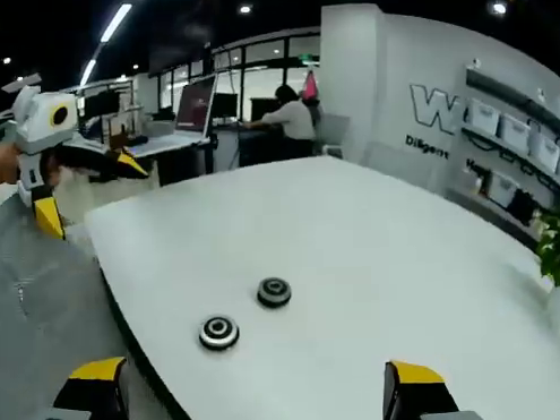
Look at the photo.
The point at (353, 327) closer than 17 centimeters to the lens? No
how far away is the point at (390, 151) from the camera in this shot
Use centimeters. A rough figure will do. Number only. 124
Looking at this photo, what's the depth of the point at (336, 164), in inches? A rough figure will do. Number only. 43
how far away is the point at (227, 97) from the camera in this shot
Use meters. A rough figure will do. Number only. 2.49
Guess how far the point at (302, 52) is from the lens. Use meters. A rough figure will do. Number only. 2.98
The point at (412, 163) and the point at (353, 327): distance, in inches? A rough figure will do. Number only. 47
